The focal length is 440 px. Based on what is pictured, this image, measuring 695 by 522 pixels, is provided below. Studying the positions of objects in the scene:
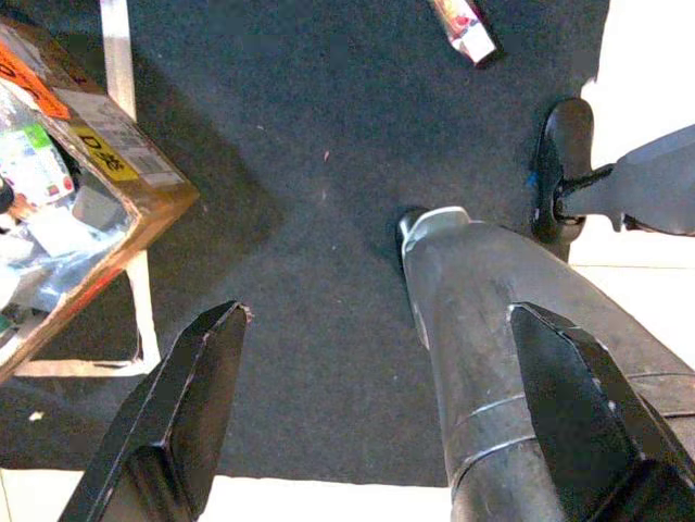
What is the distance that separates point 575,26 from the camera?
0.557 meters

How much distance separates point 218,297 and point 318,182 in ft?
0.740

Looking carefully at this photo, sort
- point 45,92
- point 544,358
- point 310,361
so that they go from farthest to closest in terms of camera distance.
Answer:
point 310,361
point 45,92
point 544,358

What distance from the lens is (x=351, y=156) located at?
588mm

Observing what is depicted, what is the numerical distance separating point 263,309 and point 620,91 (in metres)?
0.579

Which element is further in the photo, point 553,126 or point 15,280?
point 553,126

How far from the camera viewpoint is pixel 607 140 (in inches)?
23.44

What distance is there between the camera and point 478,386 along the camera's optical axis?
0.130 m

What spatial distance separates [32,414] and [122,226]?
427 millimetres

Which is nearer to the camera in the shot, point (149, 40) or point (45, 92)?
point (45, 92)

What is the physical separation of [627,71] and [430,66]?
260mm

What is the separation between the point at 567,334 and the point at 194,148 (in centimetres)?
58.4

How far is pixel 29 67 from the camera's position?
454mm

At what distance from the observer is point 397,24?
0.545 m

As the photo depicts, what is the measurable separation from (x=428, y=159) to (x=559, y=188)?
0.582 ft

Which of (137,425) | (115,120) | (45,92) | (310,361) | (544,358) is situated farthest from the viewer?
(310,361)

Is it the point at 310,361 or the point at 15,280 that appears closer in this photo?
the point at 15,280

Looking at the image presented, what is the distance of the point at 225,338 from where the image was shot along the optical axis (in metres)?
0.090

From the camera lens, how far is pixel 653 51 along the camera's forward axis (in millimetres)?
564

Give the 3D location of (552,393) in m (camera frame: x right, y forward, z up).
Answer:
(0.042, 0.090, -0.029)

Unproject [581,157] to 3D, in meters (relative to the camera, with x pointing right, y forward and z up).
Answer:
(0.305, 0.578, 0.132)

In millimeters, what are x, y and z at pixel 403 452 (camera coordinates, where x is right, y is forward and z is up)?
(84, 721, -330)

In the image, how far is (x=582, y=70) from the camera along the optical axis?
1.875 ft
